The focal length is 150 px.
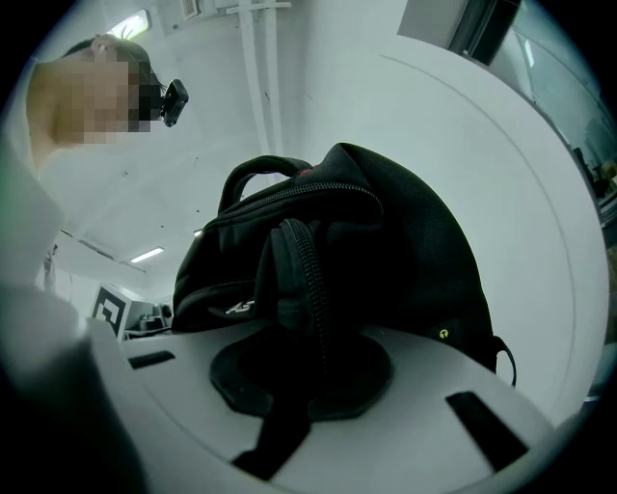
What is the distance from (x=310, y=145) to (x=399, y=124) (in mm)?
1153

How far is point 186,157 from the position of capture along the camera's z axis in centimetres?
157.2

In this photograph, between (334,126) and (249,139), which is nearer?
(334,126)

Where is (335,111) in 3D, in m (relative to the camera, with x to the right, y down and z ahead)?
(0.170, -0.869, 0.747)

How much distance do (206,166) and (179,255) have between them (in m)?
3.297

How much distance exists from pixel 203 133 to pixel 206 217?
1983 millimetres

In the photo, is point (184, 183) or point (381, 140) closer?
point (381, 140)

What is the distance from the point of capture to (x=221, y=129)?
4.788ft

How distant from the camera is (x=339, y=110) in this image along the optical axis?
0.701 metres

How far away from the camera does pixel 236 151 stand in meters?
1.863

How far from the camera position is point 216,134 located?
4.888 feet

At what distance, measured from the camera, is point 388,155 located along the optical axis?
0.537m

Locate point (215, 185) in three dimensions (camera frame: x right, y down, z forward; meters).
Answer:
(-1.690, -1.064, 2.267)

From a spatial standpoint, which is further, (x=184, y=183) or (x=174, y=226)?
(x=174, y=226)

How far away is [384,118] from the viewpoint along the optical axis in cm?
45.9

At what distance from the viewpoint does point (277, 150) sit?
1535mm

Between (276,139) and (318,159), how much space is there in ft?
1.925

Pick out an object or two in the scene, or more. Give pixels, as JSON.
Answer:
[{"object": "ribbed strap", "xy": [310, 267]}]
